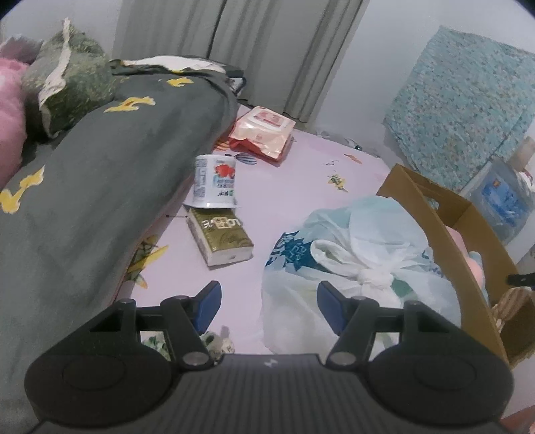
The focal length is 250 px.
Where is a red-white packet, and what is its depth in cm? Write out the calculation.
Location: (262, 130)
Edge pixels: (234, 124), (290, 141)
Size in the image = sqrt((290 - 234)^2 + (141 - 124)^2) = 59 px
Real size ≈ 11.1 cm
Distance = focal length * real size / size in the image = 250 * 11.1 / 59 = 47.0 cm
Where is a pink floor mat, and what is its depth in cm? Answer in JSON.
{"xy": [294, 174], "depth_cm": 45.8}
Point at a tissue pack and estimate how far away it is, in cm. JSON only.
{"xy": [221, 234], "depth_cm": 25.3}
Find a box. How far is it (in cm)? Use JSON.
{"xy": [445, 234], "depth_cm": 25.9}
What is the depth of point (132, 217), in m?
0.20
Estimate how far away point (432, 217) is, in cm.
28.5
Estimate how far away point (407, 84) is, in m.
1.52
